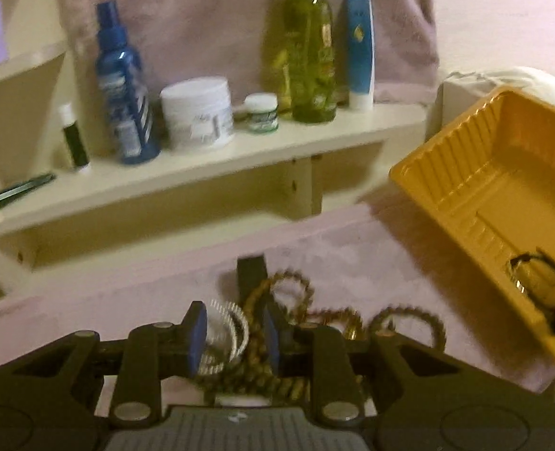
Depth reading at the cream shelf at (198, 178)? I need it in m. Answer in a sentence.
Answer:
Measured from the camera, the cream shelf at (198, 178) is 0.298 m away.
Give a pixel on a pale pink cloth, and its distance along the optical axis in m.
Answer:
(132, 293), 0.303 m
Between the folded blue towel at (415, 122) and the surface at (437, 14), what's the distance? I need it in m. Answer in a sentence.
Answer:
I don't see the folded blue towel anywhere in the frame.
